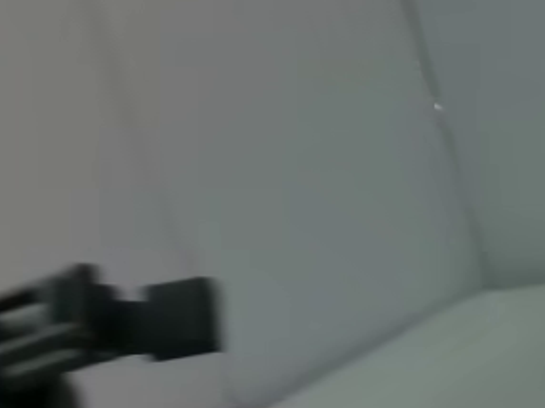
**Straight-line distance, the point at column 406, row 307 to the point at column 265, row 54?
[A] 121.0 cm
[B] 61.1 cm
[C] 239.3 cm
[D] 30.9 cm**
[D]

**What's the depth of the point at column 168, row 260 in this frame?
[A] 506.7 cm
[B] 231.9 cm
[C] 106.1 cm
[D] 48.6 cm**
[C]

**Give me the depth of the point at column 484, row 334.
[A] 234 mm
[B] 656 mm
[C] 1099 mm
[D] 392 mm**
[C]

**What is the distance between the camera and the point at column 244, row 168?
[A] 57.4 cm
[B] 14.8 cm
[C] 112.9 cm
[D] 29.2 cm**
[C]

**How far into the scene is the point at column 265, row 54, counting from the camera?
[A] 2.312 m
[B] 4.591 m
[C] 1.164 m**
[C]

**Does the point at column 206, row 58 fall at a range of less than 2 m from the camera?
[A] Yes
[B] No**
[A]

